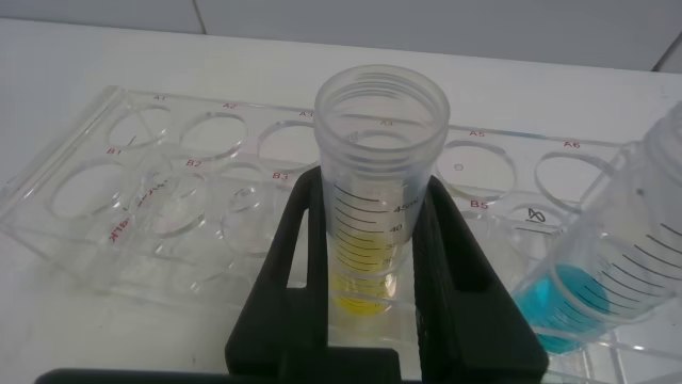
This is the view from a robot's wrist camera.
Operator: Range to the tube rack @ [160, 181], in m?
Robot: 0.224 meters
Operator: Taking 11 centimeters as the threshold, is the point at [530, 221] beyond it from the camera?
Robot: yes
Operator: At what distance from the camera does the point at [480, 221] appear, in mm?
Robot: 201 millimeters
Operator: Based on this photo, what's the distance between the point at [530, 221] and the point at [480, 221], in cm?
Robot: 2.9 centimeters
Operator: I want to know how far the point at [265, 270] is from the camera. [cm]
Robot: 8.8 centimeters
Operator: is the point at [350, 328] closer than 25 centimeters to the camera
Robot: yes
